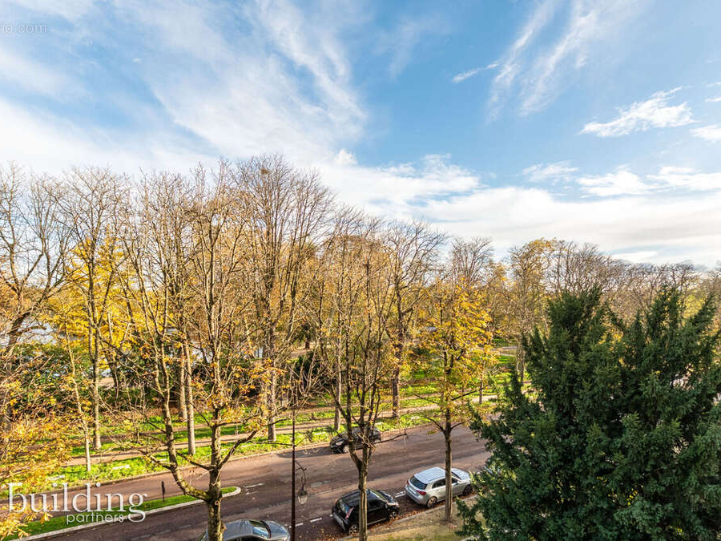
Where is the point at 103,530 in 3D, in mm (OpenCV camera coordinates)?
(-9782, 9994, 15119)

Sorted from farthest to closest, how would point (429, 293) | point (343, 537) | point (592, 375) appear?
point (429, 293), point (343, 537), point (592, 375)

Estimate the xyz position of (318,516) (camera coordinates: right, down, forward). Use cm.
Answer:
(-171, 1044, 1597)

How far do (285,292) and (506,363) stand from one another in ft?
90.4

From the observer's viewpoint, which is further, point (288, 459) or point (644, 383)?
point (288, 459)

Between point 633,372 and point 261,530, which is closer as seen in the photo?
point 633,372

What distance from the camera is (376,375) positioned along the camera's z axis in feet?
41.6

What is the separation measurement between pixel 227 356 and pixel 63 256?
16861 millimetres

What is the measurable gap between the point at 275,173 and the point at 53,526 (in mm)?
18812

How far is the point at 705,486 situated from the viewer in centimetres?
623

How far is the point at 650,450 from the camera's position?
22.6 feet

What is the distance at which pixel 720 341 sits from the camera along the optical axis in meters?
7.52

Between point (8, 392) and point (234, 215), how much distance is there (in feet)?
27.1

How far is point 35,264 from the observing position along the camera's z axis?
24.1 meters

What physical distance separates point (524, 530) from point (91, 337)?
22842 millimetres

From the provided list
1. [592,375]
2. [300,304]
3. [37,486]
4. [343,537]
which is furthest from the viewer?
[300,304]

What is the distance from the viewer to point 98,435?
21188 millimetres

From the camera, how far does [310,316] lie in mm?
16664

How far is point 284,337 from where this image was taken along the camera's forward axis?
703 inches

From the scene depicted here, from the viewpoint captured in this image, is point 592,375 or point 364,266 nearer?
point 592,375

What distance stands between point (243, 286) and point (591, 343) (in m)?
12.1

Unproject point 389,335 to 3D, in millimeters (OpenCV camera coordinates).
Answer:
(1355, 2891, 16441)

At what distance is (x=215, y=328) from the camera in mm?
11840
